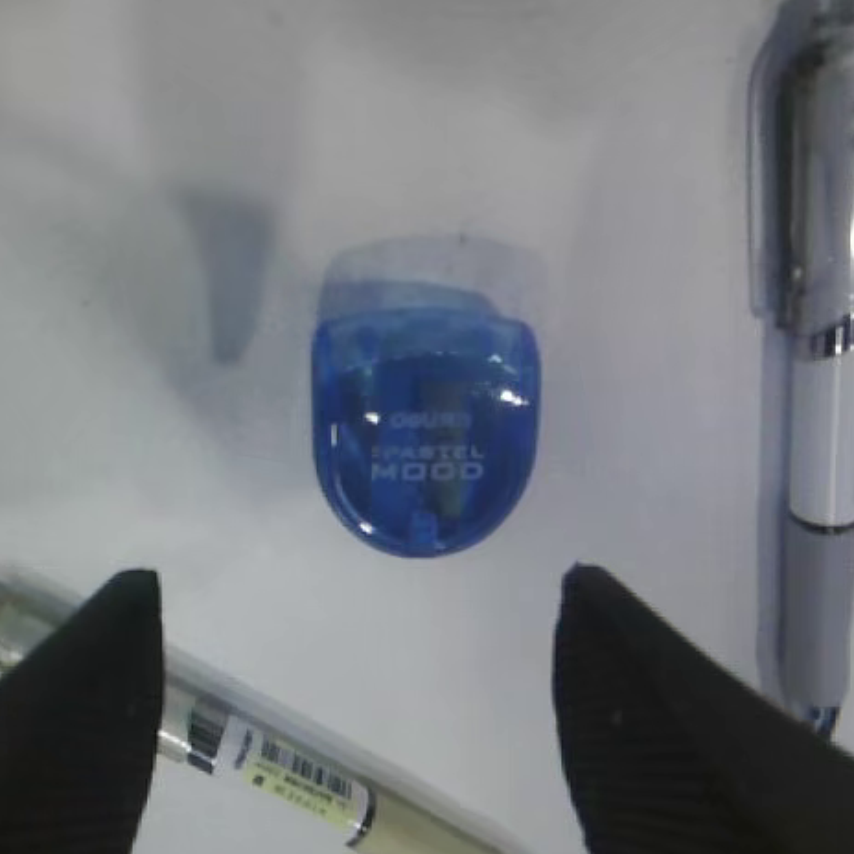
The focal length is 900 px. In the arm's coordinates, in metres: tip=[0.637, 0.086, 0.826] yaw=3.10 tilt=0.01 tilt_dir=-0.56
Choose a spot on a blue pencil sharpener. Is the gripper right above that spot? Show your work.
Blue pencil sharpener: pixel (429, 427)
Going straight down, the gripper lands at: (358, 531)
Gap right in the image ≈ 0.011 m
Gap up in the image ≈ 0.018 m
Image right, in the arm's axes = (cos(yaw), sin(yaw)) = (cos(3.10), sin(3.10)) = (-0.999, 0.042)
Image up, in the arm's axes = (-sin(yaw), cos(yaw)) = (-0.042, -0.999)
Move = gap right · image right + gap up · image up = 0.011 · (-0.999, 0.042) + 0.018 · (-0.042, -0.999) = (-0.012, -0.018) m
New position = tip + move = (0.637, 0.086) + (-0.012, -0.018) = (0.625, 0.068) m
Distance to move = √((-0.012)² + (-0.018)²) = 0.022 m
Lined up (within 0.02 m)? 0.022 ≥ 0.02, so no
